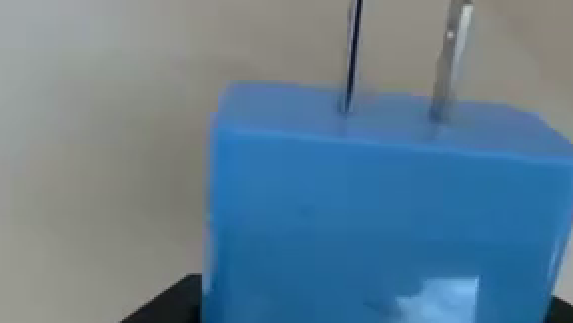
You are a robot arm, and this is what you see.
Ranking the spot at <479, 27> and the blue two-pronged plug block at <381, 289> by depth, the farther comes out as the spot at <479, 27>.
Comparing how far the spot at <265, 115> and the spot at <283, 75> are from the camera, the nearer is the spot at <265, 115>.
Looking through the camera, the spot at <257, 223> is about 3.0 inches away.
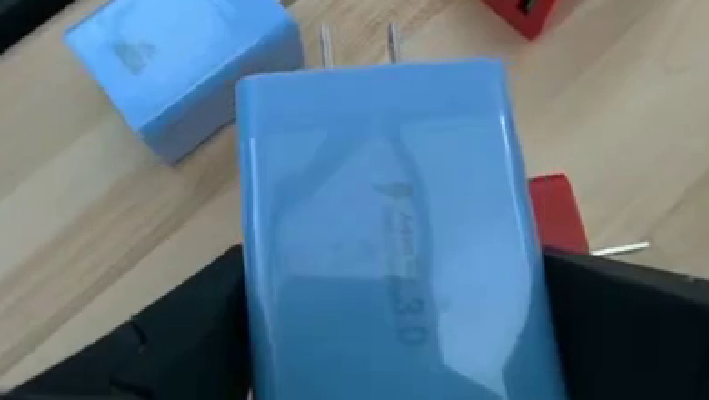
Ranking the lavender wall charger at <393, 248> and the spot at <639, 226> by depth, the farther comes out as the spot at <639, 226>.
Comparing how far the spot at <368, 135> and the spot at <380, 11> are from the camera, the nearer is the spot at <368, 135>.
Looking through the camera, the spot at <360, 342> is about 3.2 inches away.
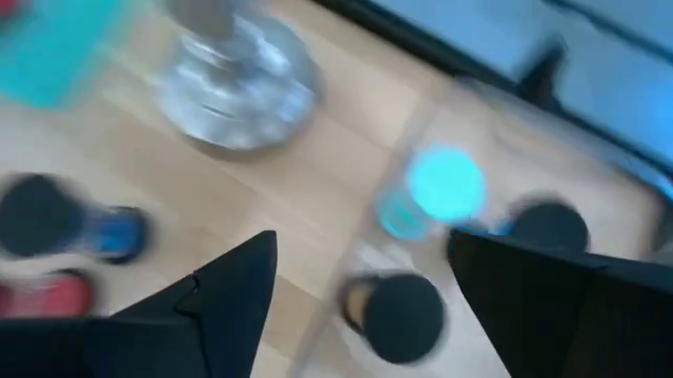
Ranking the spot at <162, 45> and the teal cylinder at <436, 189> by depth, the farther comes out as the spot at <162, 45>.
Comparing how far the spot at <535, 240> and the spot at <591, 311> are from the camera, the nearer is the spot at <591, 311>.
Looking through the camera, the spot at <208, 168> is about 11.4 inches away.
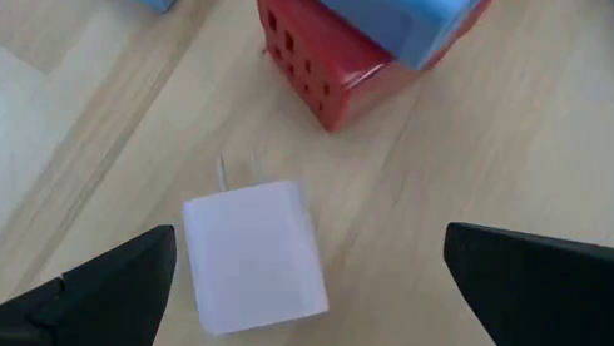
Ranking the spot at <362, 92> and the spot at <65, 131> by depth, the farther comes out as the spot at <65, 131>.
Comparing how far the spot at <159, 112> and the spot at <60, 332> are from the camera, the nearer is the spot at <60, 332>.
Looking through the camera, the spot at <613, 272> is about 2.8 inches away.
